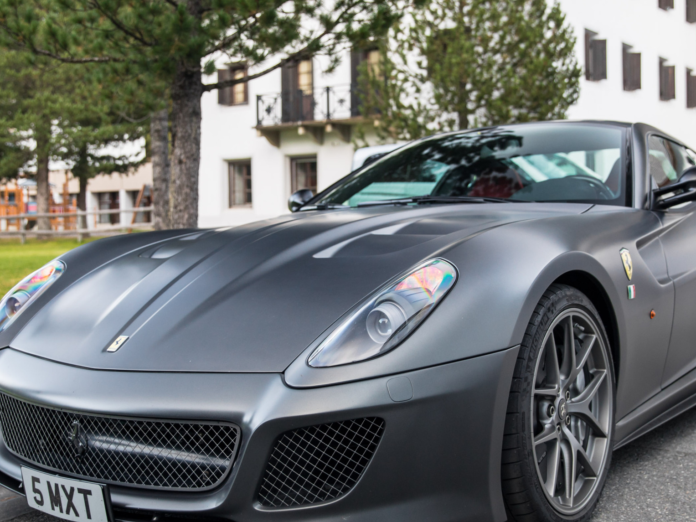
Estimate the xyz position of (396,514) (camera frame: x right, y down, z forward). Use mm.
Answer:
(116, 611, 2077)

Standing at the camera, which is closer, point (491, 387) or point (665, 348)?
point (491, 387)

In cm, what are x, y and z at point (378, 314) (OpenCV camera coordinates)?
(8, 14, 221)

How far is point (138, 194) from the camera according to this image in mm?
41376

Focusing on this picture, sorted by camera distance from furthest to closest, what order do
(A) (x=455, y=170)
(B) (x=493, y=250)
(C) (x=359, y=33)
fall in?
(C) (x=359, y=33) > (A) (x=455, y=170) > (B) (x=493, y=250)

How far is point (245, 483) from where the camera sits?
2031 millimetres

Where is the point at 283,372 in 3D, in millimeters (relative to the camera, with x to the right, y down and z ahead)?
(-158, 274, 2102)

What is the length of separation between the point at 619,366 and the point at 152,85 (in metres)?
7.85

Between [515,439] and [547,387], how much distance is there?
0.25 meters

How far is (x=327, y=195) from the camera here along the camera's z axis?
3902 mm

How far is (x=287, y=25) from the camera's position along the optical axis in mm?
8269

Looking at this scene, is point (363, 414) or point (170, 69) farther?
point (170, 69)

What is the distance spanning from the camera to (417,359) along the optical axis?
82.6 inches

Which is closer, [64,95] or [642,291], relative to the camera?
[642,291]

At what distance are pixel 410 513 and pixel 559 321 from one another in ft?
2.42

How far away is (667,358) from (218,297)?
5.54 feet

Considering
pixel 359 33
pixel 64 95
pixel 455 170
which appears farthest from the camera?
pixel 64 95

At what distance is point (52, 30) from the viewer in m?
7.74

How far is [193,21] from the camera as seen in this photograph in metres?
8.09

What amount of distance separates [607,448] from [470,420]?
2.47 ft

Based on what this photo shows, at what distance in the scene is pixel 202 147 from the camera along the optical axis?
25943 millimetres

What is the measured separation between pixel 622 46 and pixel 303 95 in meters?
9.13

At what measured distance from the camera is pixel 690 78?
98.0ft
